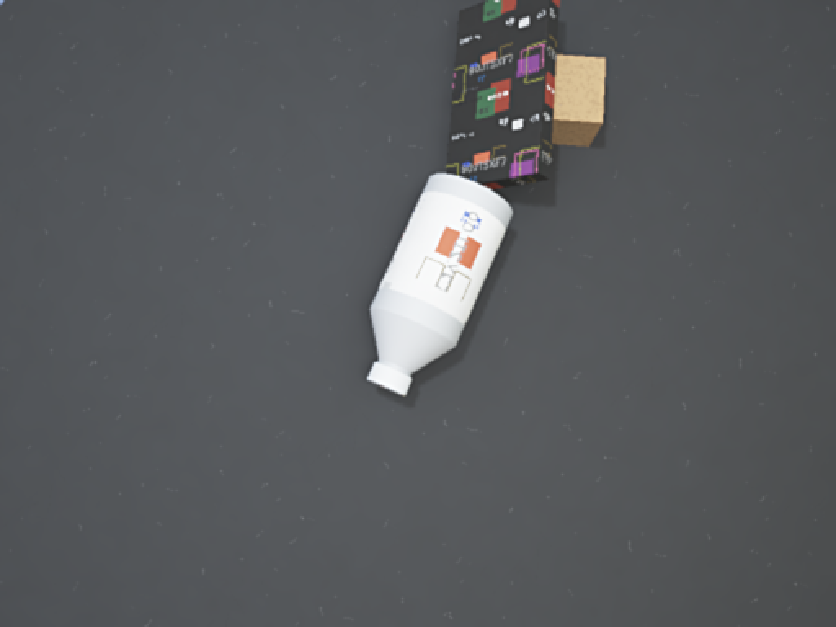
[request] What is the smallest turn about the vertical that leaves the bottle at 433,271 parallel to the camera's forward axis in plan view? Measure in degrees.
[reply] 24°.
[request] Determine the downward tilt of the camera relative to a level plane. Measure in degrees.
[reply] 80°.
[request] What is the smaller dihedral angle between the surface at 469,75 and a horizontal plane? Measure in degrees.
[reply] 39°.
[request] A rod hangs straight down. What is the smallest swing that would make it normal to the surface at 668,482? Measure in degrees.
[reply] 0°.
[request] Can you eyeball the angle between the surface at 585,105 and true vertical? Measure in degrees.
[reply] 90°.
